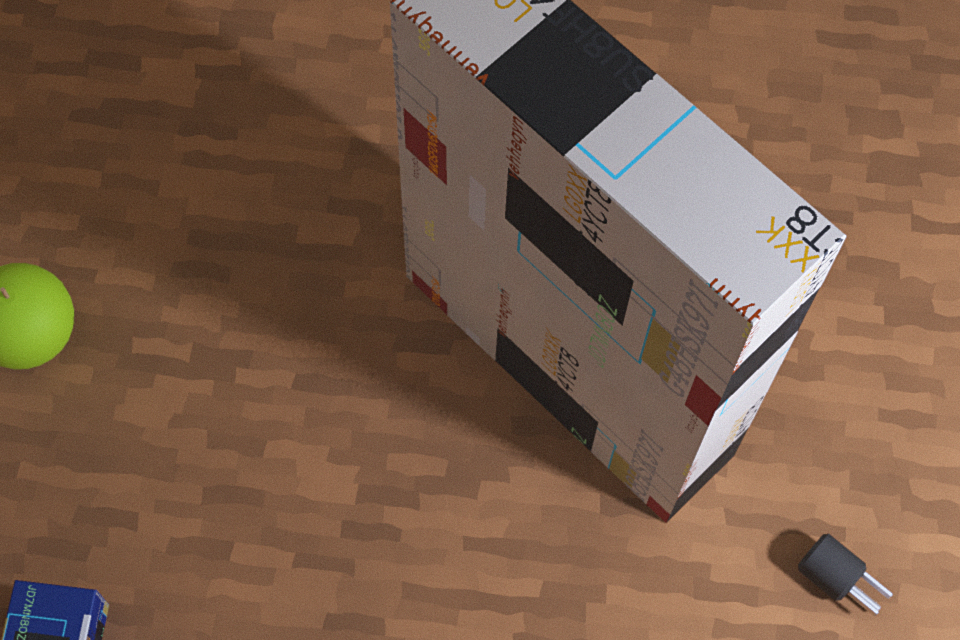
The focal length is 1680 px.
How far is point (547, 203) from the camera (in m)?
0.75
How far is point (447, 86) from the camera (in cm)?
74.1
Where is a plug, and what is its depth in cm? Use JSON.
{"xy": [839, 572], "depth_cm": 90.3}
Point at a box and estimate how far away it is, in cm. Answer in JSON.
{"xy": [598, 234], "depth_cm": 72.6}
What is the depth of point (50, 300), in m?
0.94
